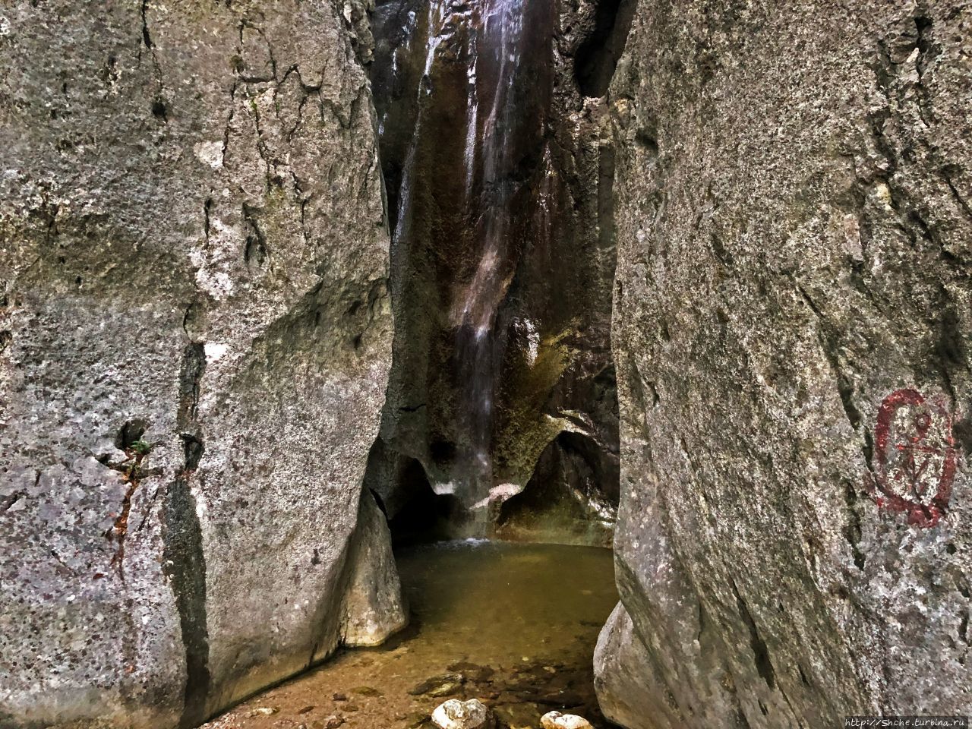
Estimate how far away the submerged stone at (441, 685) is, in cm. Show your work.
Endpoints: (409, 693), (465, 680)
Actual span ≈ 31.6 cm
Span in pixels = √((465 − 409)² + (693 − 680)²) = 57 px
Focal length ≈ 630 px
Distance = focal length × actual span ÷ span in pixels = 630 × 31.6 ÷ 57 = 349.3 cm
